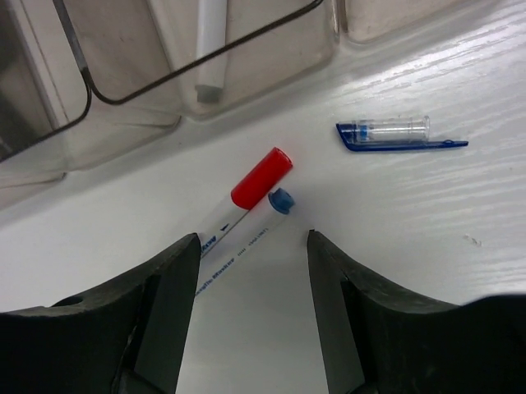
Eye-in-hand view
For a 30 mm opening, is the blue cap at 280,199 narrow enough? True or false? true
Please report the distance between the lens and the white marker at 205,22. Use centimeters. 14.7 cm
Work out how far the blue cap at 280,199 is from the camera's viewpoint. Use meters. 0.147 m
